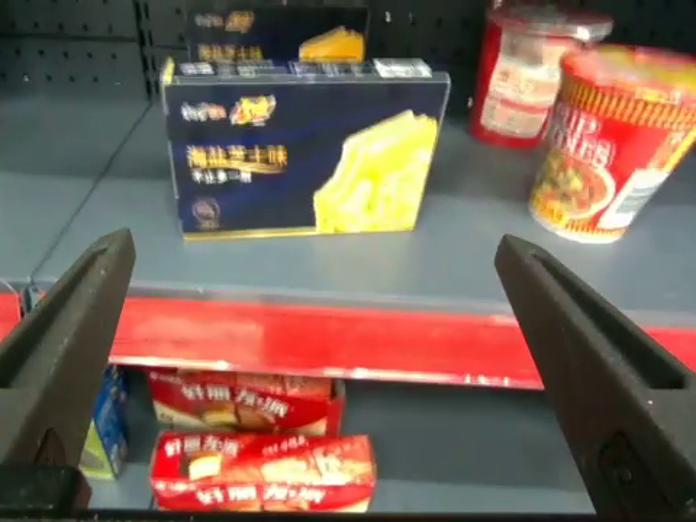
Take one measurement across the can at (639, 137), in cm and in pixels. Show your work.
Physical size ≈ 12.8 cm
Edge pixels: (616, 239), (659, 50)
Apparent size = √((659 - 616)² + (239 - 50)²) = 194 px
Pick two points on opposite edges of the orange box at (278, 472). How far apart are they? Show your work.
Physical size ≈ 23.5 cm
Edge pixels: (151, 471), (374, 474)
Apparent size = √((374 - 151)² + (474 - 471)²) = 223 px
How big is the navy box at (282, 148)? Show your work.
Physical size ≈ 16.0 cm
Edge pixels: (171, 150), (434, 146)
Apparent size = √((434 - 171)² + (150 - 146)²) = 263 px
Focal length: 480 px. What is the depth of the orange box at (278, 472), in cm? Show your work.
Distance from the camera = focal length · physical size / apparent size = 480 · 23.5 / 223 = 50.6 cm
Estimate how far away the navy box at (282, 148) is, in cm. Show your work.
Distance from the camera = focal length · physical size / apparent size = 480 · 16.0 / 263 = 29.2 cm
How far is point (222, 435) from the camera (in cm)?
52.9
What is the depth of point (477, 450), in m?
0.636
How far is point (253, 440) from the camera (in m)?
0.526
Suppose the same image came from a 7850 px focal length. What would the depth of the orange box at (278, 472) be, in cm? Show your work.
Distance from the camera = focal length · physical size / apparent size = 7850 · 23.5 / 223 = 827.2 cm
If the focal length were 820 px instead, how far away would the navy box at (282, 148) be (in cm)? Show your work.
Distance from the camera = focal length · physical size / apparent size = 820 · 16.0 / 263 = 49.9 cm
